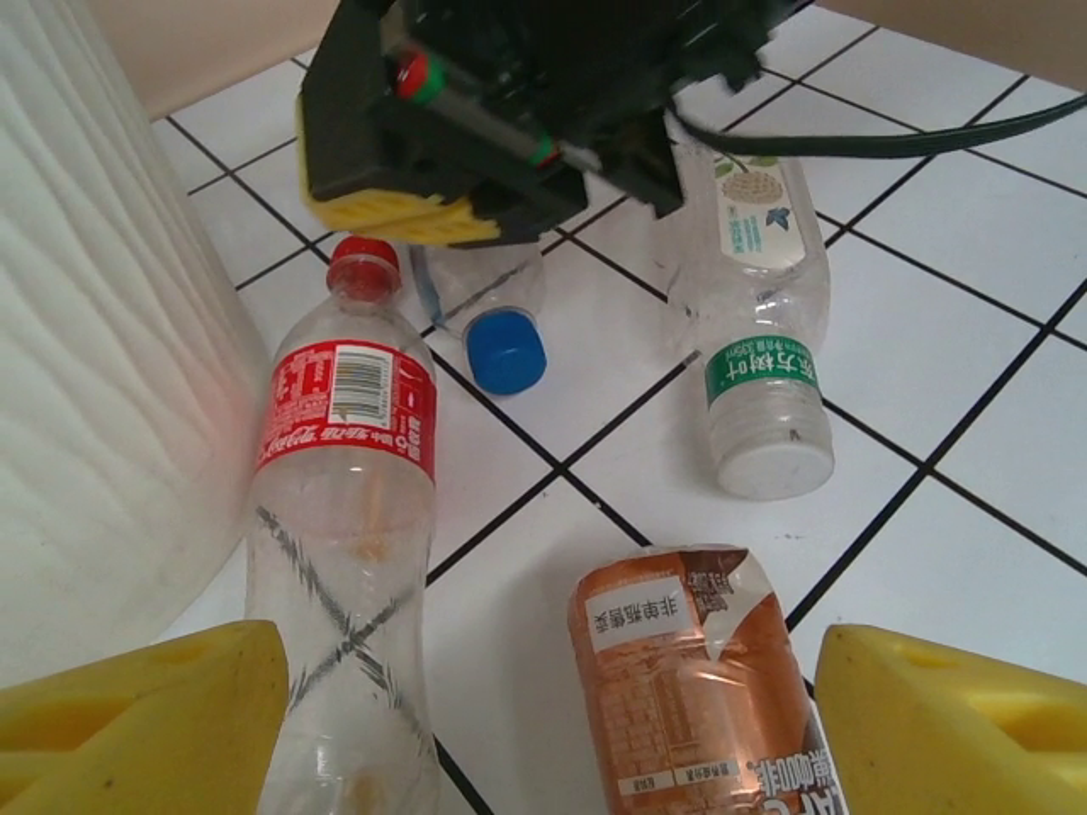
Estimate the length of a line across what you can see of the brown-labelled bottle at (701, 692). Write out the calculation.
Physical span: about 5.7 cm
Opposite edges: (587, 718), (799, 670)
Span in the image = sqrt((799 - 587)^2 + (718 - 670)^2) = 217 px
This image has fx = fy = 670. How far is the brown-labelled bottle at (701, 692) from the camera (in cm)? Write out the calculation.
Distance from the camera = focal length * physical span / span in the image = 670 * 5.7 / 217 = 17.6 cm
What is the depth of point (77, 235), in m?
0.165
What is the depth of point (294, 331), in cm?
25.2
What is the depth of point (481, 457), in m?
0.277
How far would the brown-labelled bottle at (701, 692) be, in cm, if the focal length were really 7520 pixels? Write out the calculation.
Distance from the camera = focal length * physical span / span in the image = 7520 * 5.7 / 217 = 197.5 cm
